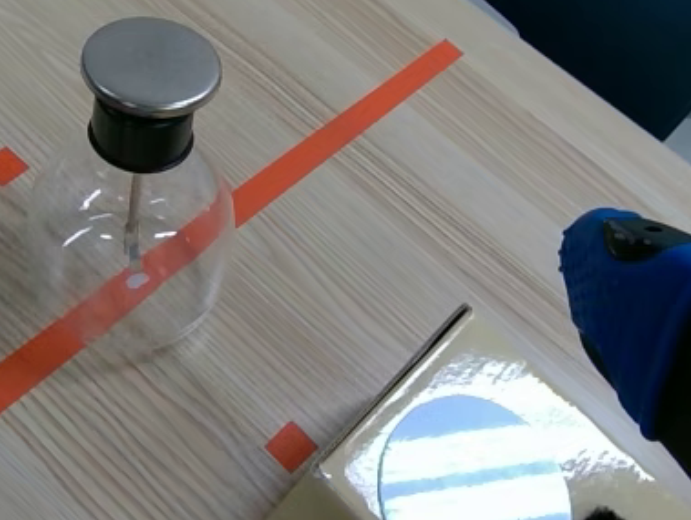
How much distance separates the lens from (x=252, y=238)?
41.4 centimetres

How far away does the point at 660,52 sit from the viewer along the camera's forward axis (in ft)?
1.881

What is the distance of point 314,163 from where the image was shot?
0.454m

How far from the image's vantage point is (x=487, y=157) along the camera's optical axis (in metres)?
0.498

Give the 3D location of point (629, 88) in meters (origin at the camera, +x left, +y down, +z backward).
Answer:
(-0.237, -0.143, -0.588)

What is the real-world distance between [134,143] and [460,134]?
0.295m

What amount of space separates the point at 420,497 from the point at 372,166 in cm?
25.6

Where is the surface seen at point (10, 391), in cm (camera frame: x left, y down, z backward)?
(15.7, 6.1, -33.5)

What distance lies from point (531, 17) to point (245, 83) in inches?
11.45

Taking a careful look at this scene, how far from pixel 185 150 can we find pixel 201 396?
0.138 meters

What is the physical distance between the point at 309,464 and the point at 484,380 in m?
0.117

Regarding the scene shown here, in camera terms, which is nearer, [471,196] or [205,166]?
[205,166]

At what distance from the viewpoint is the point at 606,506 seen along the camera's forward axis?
0.271 metres

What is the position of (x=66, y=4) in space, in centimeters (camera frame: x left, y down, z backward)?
(18.9, -17.3, -46.9)

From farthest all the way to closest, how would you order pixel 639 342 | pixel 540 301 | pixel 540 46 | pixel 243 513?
pixel 540 46 > pixel 540 301 > pixel 243 513 > pixel 639 342

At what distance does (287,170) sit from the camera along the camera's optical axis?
44.5 cm

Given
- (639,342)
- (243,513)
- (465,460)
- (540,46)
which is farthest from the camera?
(540,46)

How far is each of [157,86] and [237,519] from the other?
200mm

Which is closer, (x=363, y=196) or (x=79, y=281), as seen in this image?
(x=79, y=281)

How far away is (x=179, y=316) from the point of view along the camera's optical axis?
1.136 feet

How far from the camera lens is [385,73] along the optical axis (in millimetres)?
516

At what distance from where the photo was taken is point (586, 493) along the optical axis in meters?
0.271

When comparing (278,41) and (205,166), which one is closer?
(205,166)
